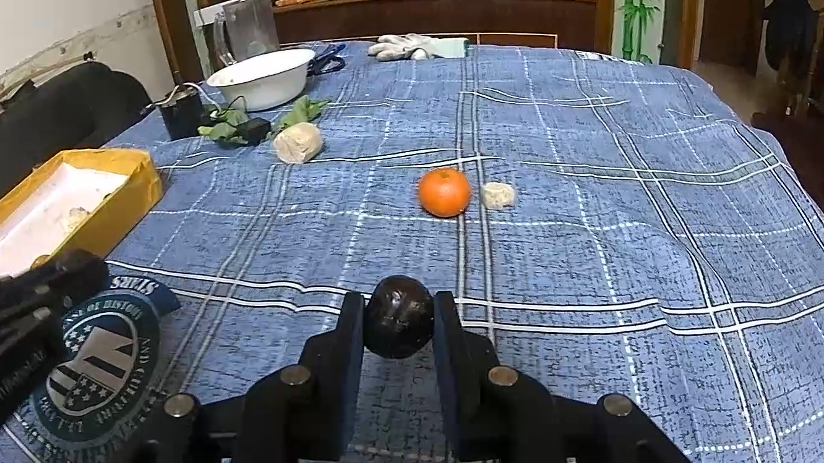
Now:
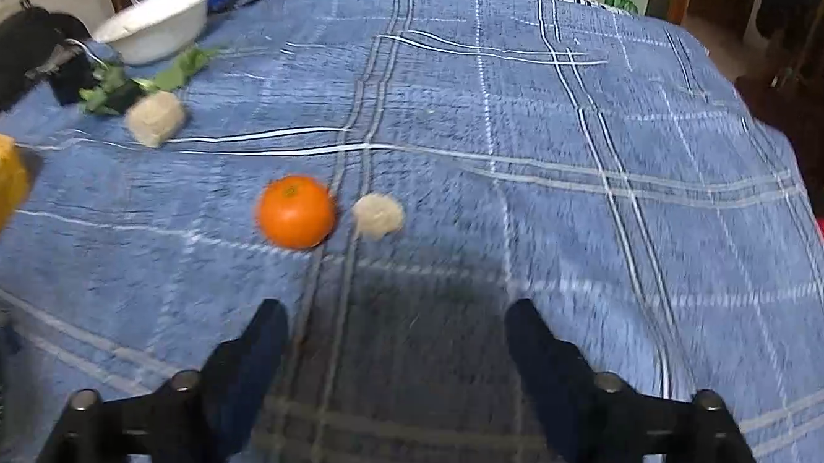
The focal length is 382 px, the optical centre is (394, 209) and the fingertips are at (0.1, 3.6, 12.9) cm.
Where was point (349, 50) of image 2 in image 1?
[441, 102]
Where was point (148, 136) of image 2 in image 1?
[295, 154]
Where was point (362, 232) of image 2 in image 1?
[487, 205]
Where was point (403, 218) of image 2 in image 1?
[513, 197]
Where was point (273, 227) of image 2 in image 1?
[434, 198]
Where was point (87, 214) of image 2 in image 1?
[241, 208]
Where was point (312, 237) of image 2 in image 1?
[459, 207]
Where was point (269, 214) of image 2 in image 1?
[431, 189]
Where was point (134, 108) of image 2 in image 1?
[275, 135]
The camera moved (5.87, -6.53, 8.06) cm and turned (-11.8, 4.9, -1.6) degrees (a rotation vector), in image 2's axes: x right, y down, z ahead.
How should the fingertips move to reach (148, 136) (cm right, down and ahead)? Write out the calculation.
Match in image 1: (295, 154)
Lens distortion: too large to triangulate
Estimated depth ≈ 22.2 cm
Right of the camera ≈ -17.1 cm
Down from the camera ≈ -5.1 cm
Offset = (right, down, depth) − fingertips = (-17.1, -5.1, 22.2) − (0.1, 3.6, 12.9) = (-17.2, -8.7, 9.3) cm
Would closing now pinch that exact spot? no
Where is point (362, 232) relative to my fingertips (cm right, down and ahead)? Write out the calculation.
Match in image 1: (487, 205)
Lens distortion: small
Corrected for the turn = (487, 205) rotated by (11.8, -4.9, 1.6) degrees = (456, 128)
Disparity in y = 128 − 232 = -104 px
Pixels from centre = 128 − 209 = -81 px
Depth = (focal length × move down − pixels from centre × move ahead) / disparity = (382 × (-6.53) − (-81) × 8.06) / (-104) = (-2494.46 − (-652.86)) / (-104) = -1841.6 / (-104) = 17.7 cm
Right of the camera = (x − centre x) × depth / focal length = (362 − 394) × 17.7 / 382 = -1.5 cm
Down from the camera = (y − centre y) × depth / focal length = (232 − 209) × 17.7 / 382 = 1.1 cm
Offset = (right, down, depth) − fingertips = (-1.5, 1.1, 17.7) − (0.1, 3.6, 12.9) = (-1.6, -2.5, 4.8) cm
Would closing now pinch that exact spot? no
